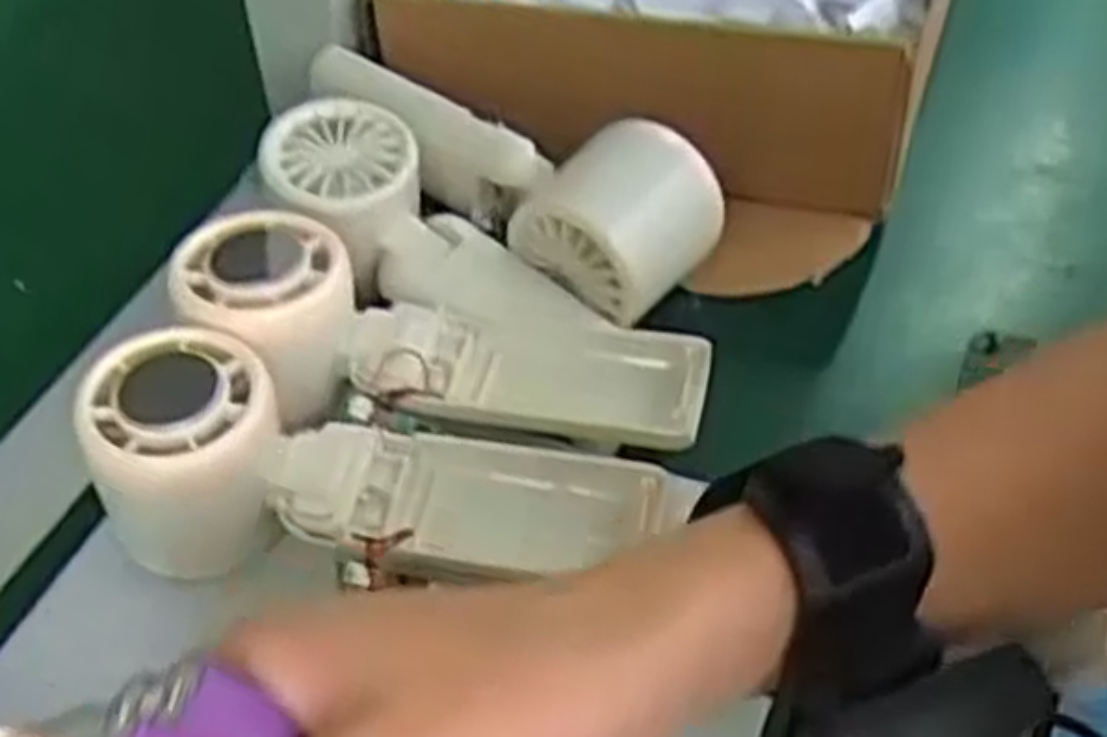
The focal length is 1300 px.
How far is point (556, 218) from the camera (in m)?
0.450
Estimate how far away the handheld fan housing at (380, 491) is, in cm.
37.3
